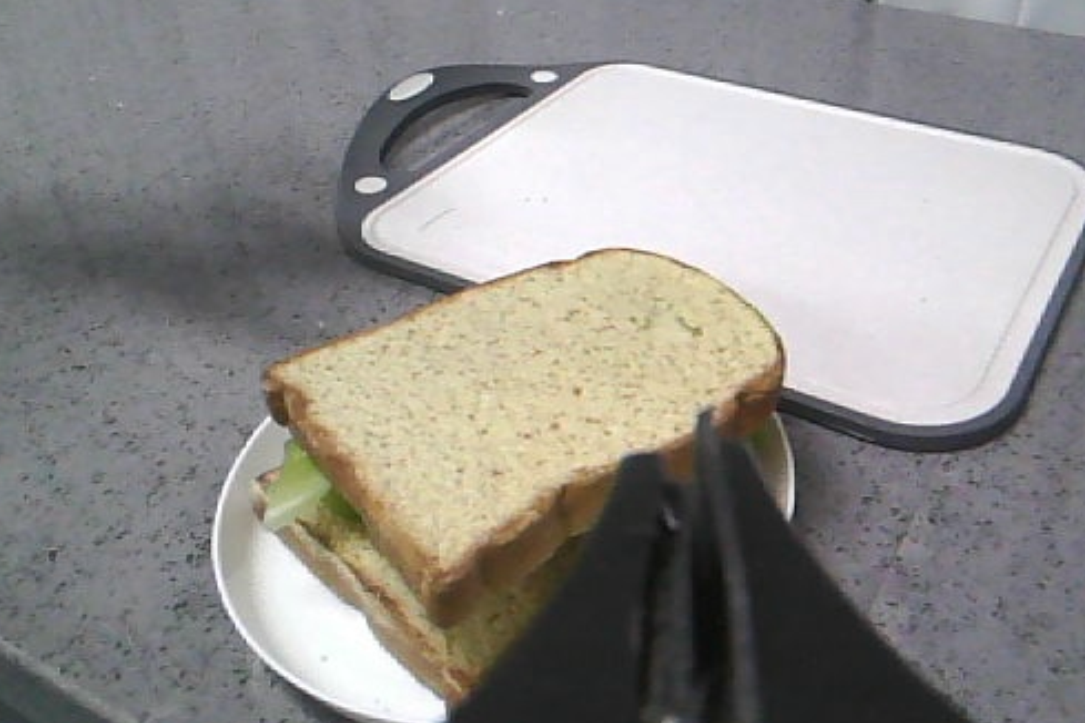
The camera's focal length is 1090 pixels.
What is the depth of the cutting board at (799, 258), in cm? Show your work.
Actual span ~ 35.7 cm
Edges: (346, 152), (1056, 319)
Span in the image = sqrt((1056 - 346)**2 + (319 - 152)**2) = 729 px
Depth = focal length * actual span / span in the image = 1090 * 35.7 / 729 = 53.4 cm
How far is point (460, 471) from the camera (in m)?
0.298
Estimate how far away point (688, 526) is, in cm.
9.6
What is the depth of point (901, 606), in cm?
33.6
